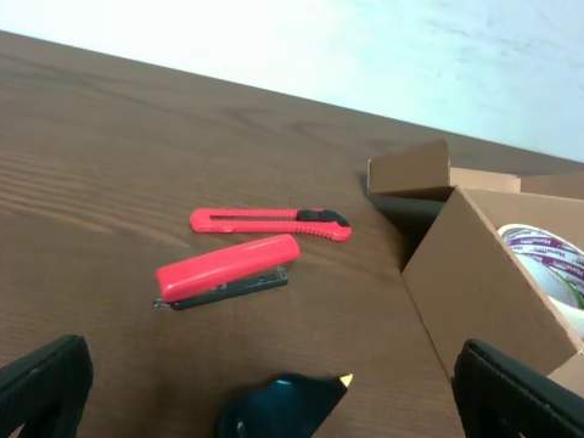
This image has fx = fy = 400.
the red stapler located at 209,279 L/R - Left.
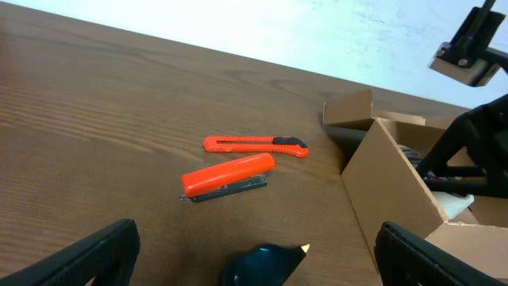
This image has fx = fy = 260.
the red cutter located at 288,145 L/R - Right.
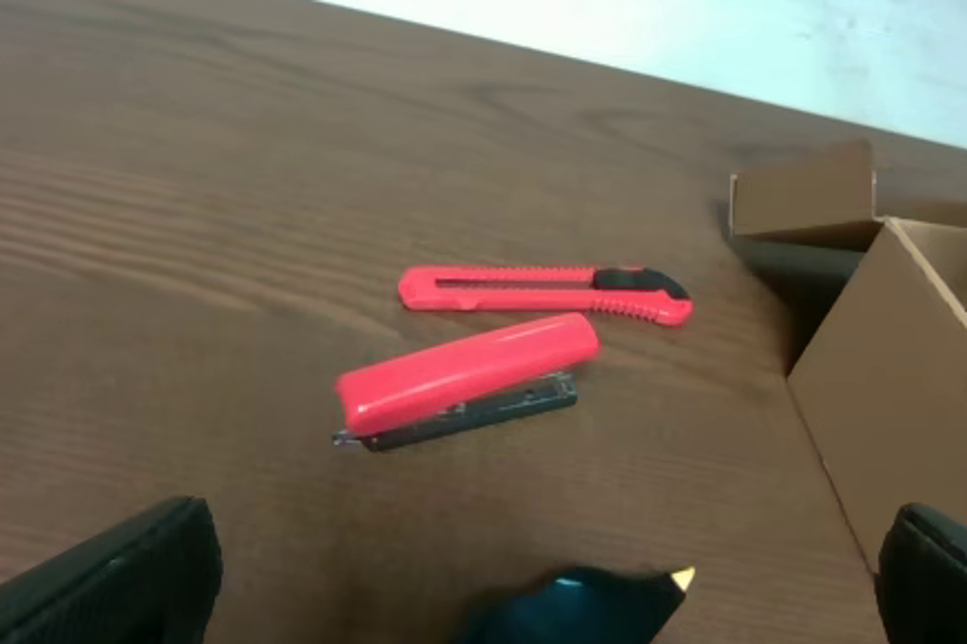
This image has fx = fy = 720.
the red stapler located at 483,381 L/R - Left.
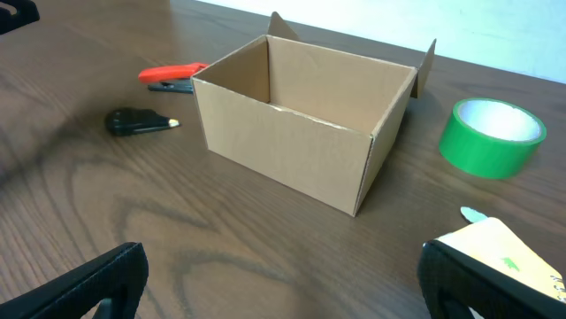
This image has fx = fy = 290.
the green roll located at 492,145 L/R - Right.
